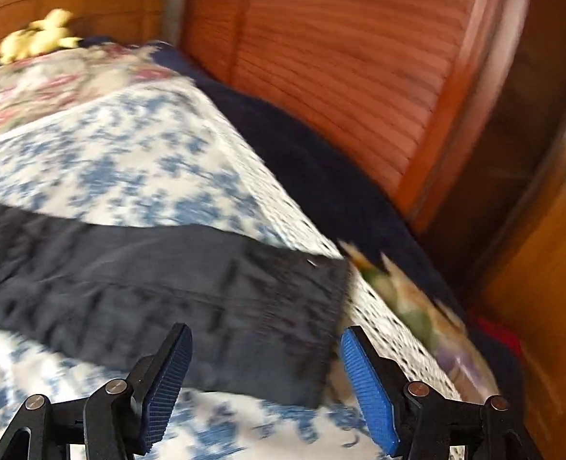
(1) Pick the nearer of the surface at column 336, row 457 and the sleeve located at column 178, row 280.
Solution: the surface at column 336, row 457
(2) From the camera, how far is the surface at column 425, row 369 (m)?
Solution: 0.174 metres
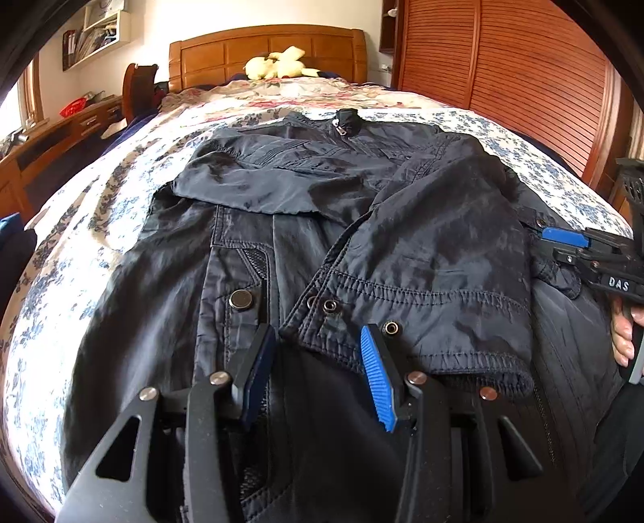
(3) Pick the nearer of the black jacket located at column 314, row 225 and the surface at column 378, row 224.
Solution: the surface at column 378, row 224
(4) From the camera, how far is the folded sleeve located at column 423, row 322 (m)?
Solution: 0.120 metres
